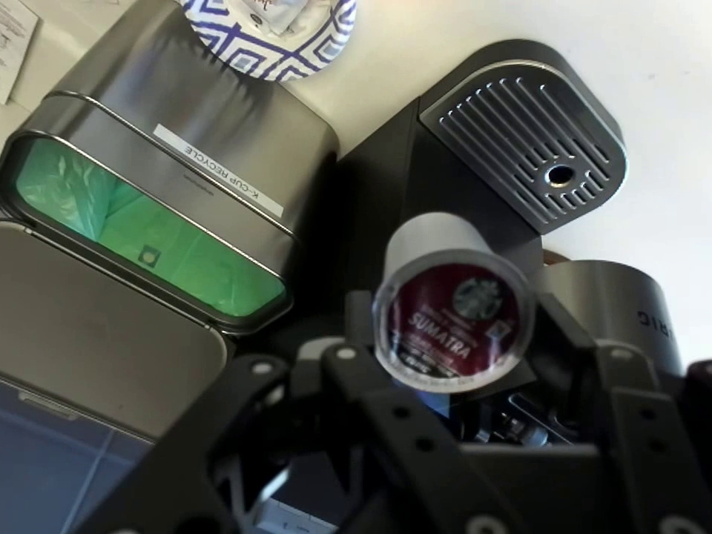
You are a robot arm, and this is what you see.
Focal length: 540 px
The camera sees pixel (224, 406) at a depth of 10 cm.
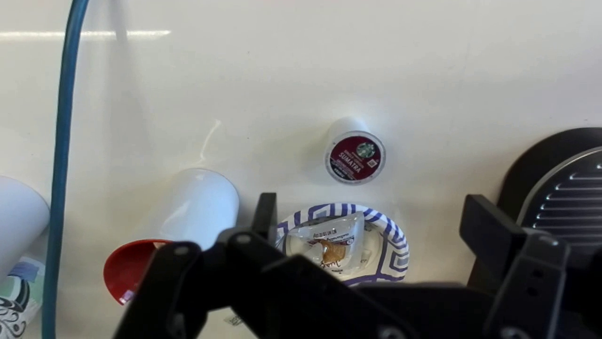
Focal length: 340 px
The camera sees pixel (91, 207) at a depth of 35 cm.
